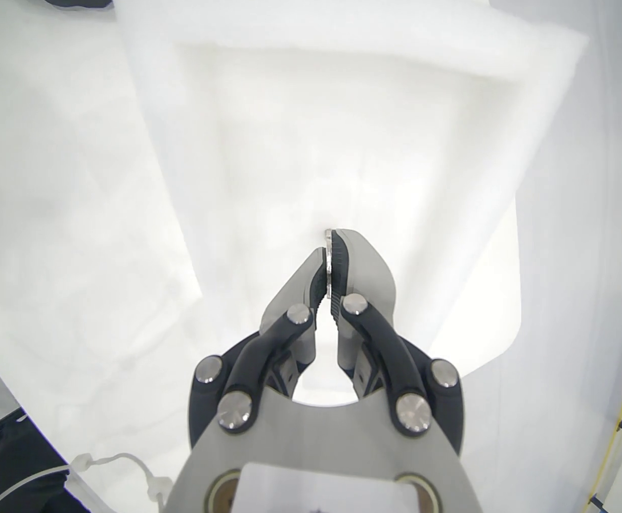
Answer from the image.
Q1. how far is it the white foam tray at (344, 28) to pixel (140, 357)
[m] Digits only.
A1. 0.36

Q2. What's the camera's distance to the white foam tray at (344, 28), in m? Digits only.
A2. 0.21

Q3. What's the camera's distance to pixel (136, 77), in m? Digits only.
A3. 0.18

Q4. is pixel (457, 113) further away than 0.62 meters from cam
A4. no

